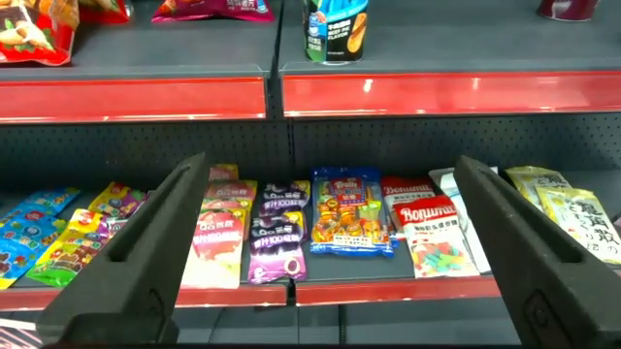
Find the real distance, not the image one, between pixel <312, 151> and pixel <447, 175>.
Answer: 30.3 centimetres.
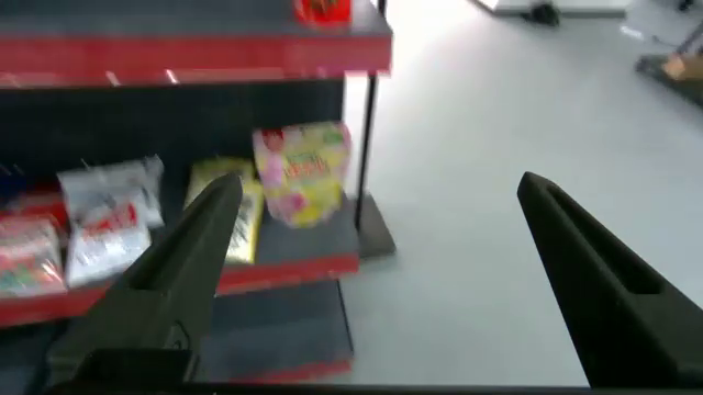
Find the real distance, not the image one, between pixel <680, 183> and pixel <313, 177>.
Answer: 213.3 centimetres.
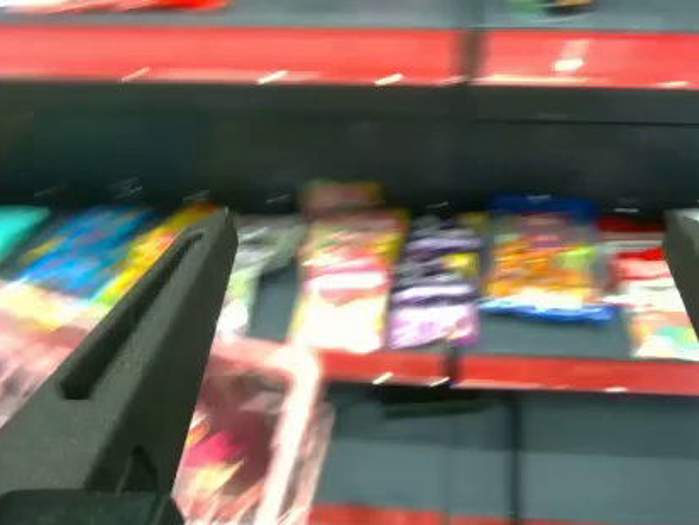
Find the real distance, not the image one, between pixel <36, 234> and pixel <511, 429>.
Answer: 88.0 centimetres.
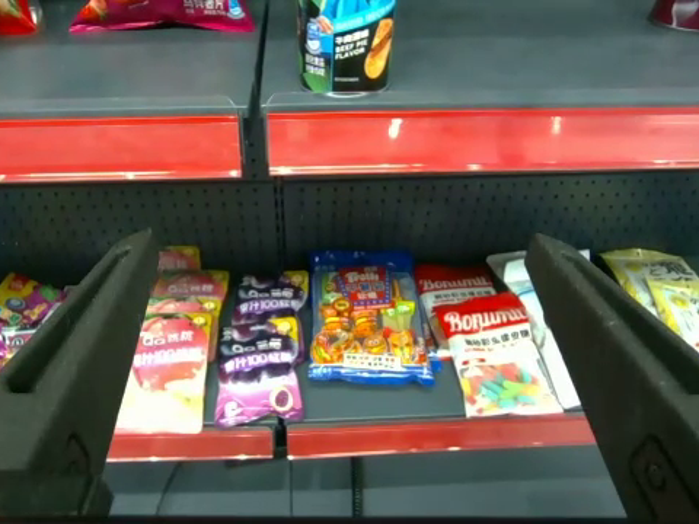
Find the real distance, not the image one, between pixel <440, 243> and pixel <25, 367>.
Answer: 74.6 centimetres.
